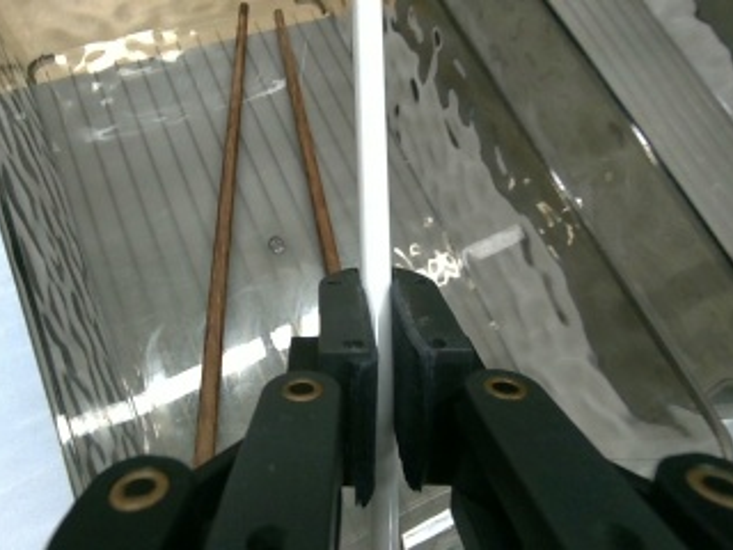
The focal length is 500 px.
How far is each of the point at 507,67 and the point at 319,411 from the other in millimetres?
187

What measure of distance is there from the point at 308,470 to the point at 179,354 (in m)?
0.146

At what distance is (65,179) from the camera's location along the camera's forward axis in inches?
7.89

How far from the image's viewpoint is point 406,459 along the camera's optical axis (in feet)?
0.289

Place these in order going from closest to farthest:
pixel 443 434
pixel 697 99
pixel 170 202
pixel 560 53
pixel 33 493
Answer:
pixel 443 434, pixel 33 493, pixel 560 53, pixel 170 202, pixel 697 99

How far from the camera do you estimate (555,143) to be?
7.96 inches

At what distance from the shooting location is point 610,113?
176 millimetres

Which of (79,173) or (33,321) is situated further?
(79,173)

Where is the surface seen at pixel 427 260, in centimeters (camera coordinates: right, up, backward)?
(2.6, 0.7, -22.2)

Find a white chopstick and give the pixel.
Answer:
(369, 127)

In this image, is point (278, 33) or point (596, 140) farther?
point (278, 33)

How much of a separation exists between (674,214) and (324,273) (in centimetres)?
12.7

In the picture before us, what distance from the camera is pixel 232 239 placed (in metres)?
0.206

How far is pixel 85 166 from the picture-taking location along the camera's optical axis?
0.668 feet

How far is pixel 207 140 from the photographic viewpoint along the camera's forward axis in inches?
8.62

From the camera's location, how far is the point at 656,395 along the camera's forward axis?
8.00 inches

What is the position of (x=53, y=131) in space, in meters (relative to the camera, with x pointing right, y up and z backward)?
(-0.136, 0.062, -0.206)

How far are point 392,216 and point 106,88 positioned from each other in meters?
0.143
